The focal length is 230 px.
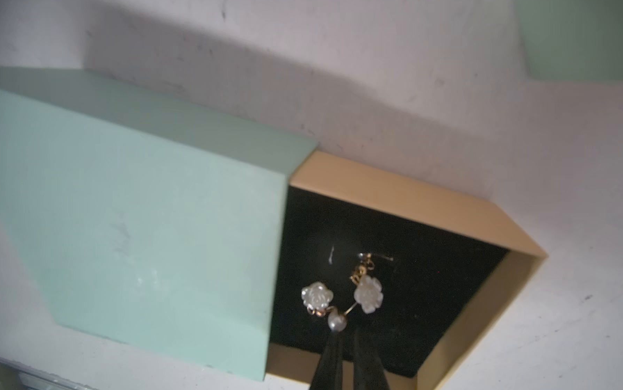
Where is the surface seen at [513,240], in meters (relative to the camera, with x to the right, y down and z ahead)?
(0.059, 0.012, 0.065)

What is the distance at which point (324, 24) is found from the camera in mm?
73

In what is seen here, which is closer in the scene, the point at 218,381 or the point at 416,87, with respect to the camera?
the point at 416,87

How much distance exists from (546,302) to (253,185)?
0.451ft

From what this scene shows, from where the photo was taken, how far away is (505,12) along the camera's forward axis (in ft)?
0.211

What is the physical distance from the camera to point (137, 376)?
19.0cm

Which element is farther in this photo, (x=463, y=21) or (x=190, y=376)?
(x=190, y=376)

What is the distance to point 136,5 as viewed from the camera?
0.262 feet

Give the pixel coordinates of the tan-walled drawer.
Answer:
(399, 182)

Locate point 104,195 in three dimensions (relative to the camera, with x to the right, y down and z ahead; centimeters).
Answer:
(-6.1, 0.0, 7.2)

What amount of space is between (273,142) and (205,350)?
85mm

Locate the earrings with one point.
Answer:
(368, 294)

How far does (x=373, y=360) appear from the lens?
0.230 feet

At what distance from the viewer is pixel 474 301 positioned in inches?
3.28

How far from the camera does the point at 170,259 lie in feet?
0.259

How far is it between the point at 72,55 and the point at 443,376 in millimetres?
180

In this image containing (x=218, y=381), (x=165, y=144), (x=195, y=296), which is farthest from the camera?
(x=218, y=381)

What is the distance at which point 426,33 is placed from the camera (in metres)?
0.069

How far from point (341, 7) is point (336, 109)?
0.086ft
